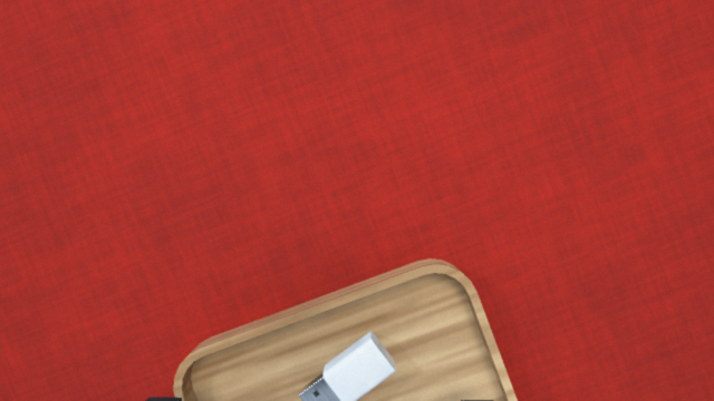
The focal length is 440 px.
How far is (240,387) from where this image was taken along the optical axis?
6.45 inches

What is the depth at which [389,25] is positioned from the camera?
16.0cm

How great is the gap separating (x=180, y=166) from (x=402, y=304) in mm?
97

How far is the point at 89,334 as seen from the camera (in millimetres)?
167

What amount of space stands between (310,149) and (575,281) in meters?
0.11

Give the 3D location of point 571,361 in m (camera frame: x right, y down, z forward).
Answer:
(0.081, 0.061, 0.164)

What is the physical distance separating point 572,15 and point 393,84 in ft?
0.23

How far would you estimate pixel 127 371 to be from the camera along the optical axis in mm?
167

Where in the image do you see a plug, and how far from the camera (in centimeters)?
(351,372), 15.2 centimeters

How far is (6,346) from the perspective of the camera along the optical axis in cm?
16.8

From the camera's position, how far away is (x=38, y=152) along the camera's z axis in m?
0.16

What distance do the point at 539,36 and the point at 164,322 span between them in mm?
176

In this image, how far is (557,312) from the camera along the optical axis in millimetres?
163

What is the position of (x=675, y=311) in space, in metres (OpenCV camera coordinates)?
(0.118, 0.041, 0.163)

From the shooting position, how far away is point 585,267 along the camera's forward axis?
16.2 centimetres
